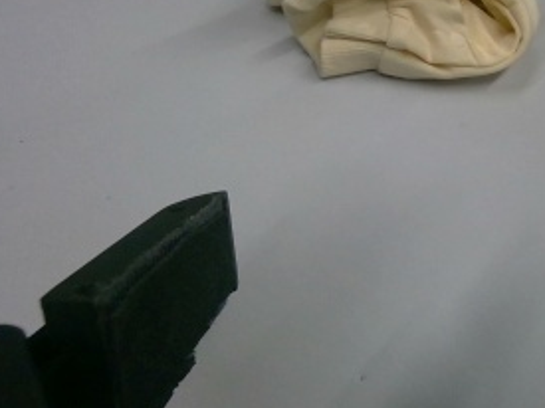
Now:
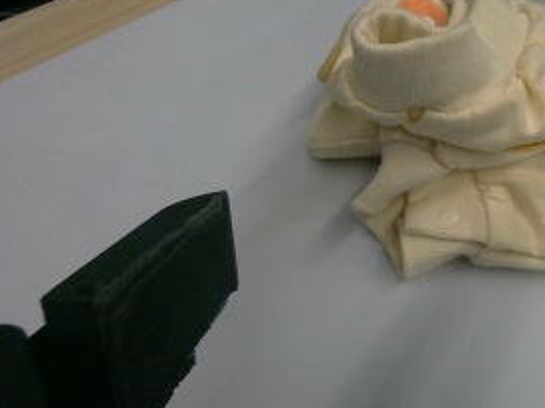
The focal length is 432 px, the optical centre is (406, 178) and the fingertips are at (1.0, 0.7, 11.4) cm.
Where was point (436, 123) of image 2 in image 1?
out of view
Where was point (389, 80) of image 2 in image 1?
out of view
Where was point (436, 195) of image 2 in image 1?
[355, 12]
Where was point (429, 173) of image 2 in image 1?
out of view
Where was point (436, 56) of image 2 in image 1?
out of view
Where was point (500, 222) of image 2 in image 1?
[399, 28]
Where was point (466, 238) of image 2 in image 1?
[372, 38]
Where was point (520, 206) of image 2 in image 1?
[419, 23]
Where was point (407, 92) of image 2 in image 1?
out of view
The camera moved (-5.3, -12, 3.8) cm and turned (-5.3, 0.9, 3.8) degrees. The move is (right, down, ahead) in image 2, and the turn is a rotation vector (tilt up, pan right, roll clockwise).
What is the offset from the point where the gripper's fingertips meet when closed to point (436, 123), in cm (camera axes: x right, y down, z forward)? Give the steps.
Same point in image 1: out of view, so can't triangulate
Estimated depth ≈ 15.8 cm
Right of the camera = (x - centre x) × depth / focal length = (436 - 406) × 15.8 / 432 = 1.1 cm
Down from the camera = (y - centre y) × depth / focal length = (123 - 178) × 15.8 / 432 = -2.0 cm
From the fingertips = (right, down, depth) - fingertips = (1.1, -2.0, 15.8) - (1.0, 0.7, 11.4) = (0.1, -2.7, 4.4) cm
Would the fingertips close on that exact spot? no
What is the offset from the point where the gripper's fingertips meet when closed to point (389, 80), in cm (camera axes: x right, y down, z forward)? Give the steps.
Same point in image 1: out of view, so can't triangulate
Estimated depth ≈ 14.9 cm
Right of the camera = (x - centre x) × depth / focal length = (389 - 406) × 14.9 / 432 = -0.6 cm
Down from the camera = (y - centre y) × depth / focal length = (80 - 178) × 14.9 / 432 = -3.4 cm
From the fingertips = (right, down, depth) - fingertips = (-0.6, -3.4, 14.9) - (1.0, 0.7, 11.4) = (-1.6, -4.1, 3.5) cm
Would the fingertips close on that exact spot? no
